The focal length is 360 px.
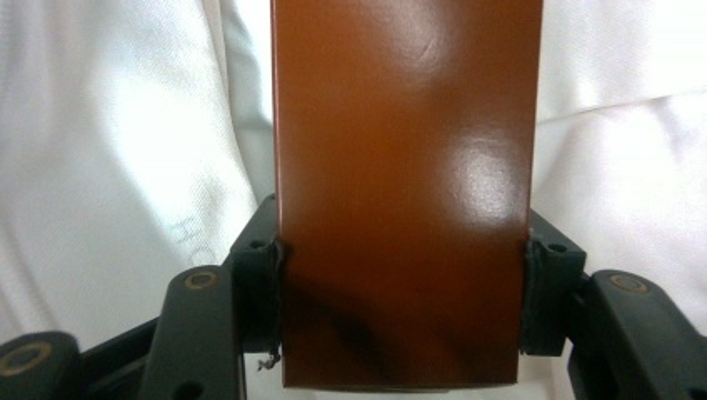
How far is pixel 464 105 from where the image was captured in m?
0.08

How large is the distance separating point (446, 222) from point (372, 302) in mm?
24

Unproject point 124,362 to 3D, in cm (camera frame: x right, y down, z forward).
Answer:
(-4.0, 2.9, 6.3)

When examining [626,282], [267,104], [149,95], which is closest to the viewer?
[626,282]

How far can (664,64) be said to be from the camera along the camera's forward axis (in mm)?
127

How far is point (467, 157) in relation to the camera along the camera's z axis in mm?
78

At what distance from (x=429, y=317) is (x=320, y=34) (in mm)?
66

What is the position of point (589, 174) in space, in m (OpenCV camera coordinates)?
(0.099, -0.011, 0.150)

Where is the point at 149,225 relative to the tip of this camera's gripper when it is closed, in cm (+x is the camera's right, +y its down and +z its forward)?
(-8.2, 0.3, 1.7)

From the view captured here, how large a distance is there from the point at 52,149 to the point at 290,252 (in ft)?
0.31

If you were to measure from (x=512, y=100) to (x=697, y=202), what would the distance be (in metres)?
0.11

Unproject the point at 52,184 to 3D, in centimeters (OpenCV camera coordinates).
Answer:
(-9.6, -0.5, 11.5)

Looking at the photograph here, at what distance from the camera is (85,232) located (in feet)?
0.39

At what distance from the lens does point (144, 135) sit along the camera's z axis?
0.13m

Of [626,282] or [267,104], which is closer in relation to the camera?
[626,282]

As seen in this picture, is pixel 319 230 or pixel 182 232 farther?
pixel 182 232

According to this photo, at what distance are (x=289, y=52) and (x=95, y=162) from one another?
89 millimetres

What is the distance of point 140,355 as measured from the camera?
6.5 centimetres

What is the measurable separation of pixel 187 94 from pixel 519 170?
0.12 meters

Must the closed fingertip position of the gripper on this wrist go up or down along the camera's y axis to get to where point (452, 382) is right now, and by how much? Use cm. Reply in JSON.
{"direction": "down", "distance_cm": 3.4}

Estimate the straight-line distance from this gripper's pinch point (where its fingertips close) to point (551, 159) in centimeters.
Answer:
9.5

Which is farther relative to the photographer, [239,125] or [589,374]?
[239,125]

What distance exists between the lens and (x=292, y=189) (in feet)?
0.26

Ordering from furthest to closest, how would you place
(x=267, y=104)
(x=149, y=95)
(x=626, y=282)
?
(x=267, y=104), (x=149, y=95), (x=626, y=282)

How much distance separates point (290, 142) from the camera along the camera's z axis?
7.9cm

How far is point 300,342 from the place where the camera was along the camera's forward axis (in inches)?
3.22

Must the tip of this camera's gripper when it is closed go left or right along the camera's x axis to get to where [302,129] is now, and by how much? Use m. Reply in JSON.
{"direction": "left", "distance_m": 0.020}
